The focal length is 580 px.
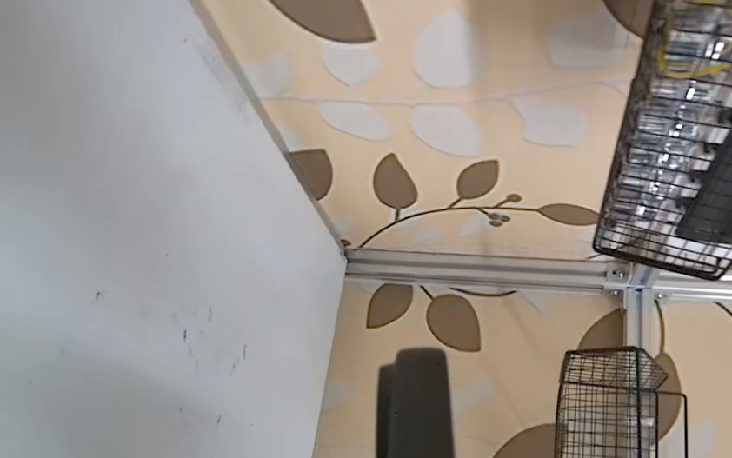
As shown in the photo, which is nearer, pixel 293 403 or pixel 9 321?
pixel 9 321

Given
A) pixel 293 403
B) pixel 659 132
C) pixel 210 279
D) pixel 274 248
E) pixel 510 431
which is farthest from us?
pixel 510 431

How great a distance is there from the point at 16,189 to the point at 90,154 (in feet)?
0.19

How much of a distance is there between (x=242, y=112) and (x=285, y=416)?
1.008ft

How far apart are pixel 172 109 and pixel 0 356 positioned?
20.9cm

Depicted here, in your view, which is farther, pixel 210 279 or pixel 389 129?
pixel 389 129

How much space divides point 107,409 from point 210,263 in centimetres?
15.0

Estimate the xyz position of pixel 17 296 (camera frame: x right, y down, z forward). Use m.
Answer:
(-0.184, 0.036, 0.326)

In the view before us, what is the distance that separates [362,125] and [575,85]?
0.22 metres

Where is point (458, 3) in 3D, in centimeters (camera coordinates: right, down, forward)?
(7.6, -16.1, 48.2)

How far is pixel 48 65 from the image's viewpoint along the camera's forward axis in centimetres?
35.3

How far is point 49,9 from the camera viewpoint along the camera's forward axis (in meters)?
0.36

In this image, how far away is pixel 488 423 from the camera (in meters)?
0.75

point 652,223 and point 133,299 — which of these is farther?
point 133,299

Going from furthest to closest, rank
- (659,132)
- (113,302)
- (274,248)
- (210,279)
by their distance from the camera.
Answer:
(274,248)
(210,279)
(113,302)
(659,132)

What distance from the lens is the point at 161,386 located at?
43.5 cm

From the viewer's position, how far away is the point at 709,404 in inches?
26.98

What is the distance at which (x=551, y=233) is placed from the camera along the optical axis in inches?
29.28

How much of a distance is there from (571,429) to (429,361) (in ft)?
2.16

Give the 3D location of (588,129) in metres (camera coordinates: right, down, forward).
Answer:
(0.218, -0.088, 0.565)

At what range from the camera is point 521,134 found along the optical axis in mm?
592

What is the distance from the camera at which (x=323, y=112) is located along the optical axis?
0.62 m

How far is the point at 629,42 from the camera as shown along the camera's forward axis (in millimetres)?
476
